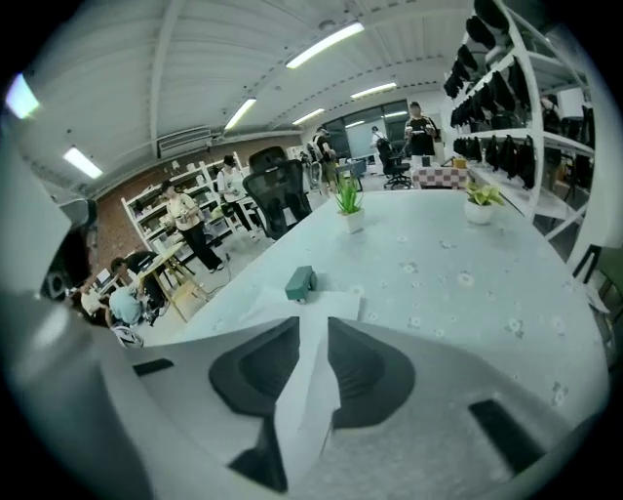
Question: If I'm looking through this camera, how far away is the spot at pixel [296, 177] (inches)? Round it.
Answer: 46 in

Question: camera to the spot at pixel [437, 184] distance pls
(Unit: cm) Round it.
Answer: 122 cm

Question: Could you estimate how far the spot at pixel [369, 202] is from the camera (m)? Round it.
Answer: 0.44 m

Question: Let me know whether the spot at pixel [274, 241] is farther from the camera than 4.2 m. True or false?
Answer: false

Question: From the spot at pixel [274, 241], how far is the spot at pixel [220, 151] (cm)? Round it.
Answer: 346 cm

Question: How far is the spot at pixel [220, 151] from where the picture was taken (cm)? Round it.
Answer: 334 cm

